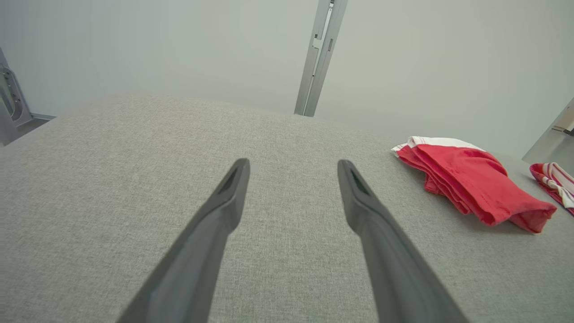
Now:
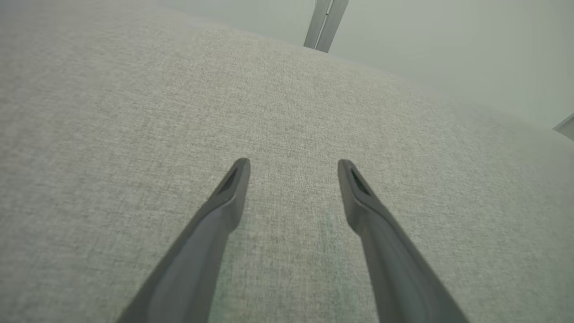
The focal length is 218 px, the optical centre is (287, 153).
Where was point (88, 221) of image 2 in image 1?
[183, 214]
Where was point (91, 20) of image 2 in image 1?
[156, 112]
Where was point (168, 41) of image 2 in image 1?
[205, 122]
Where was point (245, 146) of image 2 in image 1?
[255, 178]
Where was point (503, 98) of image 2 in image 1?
[470, 134]
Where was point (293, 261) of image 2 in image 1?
[282, 231]
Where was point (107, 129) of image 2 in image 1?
[183, 173]
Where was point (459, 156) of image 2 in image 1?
[393, 178]
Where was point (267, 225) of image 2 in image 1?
[268, 216]
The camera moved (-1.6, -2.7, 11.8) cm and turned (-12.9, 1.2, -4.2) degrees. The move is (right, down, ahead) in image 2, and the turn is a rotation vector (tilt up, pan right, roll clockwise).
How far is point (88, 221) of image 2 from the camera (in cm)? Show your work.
Same point in image 1: (183, 214)
Lens distortion: too large to triangulate
Depth ~ 9.5 cm
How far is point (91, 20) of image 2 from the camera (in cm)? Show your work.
Same point in image 1: (156, 112)
Lens distortion: too large to triangulate
Depth ~ 20.9 cm
